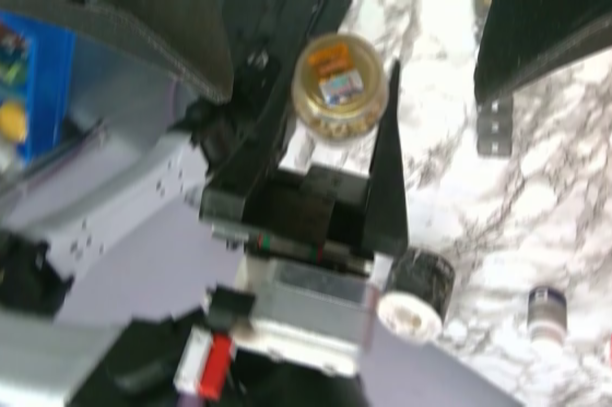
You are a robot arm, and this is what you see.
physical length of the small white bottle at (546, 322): 9.1 centimetres.
